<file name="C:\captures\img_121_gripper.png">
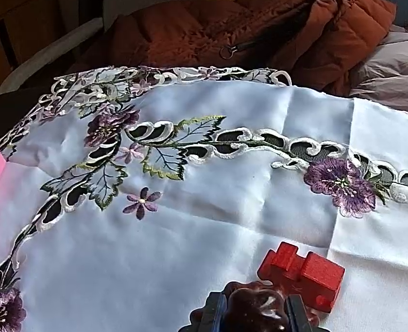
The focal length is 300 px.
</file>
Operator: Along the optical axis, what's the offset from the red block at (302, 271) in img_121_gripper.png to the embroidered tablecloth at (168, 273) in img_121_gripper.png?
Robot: 37 millimeters
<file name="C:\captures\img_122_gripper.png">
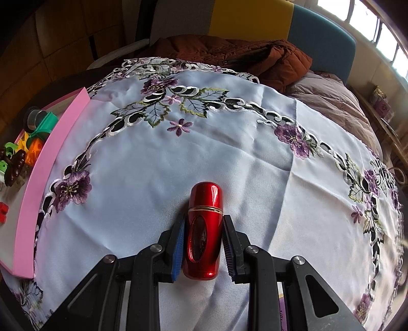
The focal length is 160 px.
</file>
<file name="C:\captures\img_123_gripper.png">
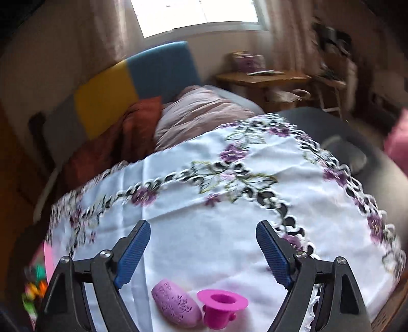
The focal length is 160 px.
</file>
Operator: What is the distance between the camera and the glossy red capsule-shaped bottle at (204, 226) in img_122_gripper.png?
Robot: 102 millimeters
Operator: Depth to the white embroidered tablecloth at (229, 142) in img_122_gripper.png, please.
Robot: 166 millimeters
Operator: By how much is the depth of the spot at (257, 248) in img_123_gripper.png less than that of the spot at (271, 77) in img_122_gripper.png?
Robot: 180 millimeters
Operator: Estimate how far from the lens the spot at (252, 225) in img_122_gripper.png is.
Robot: 124 millimeters
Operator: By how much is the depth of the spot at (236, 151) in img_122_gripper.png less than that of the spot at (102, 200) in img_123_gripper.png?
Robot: 167 millimeters
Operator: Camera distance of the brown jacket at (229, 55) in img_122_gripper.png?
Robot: 390 millimeters
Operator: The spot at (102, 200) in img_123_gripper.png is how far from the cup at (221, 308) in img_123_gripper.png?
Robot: 349 millimeters
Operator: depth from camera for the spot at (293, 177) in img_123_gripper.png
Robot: 251 millimeters
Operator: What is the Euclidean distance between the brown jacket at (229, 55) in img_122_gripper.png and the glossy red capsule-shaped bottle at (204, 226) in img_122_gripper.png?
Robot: 525 millimeters
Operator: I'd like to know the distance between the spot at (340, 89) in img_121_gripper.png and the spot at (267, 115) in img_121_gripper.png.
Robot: 246 millimeters
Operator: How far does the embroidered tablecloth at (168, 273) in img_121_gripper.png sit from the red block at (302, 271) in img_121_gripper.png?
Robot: 80 millimeters
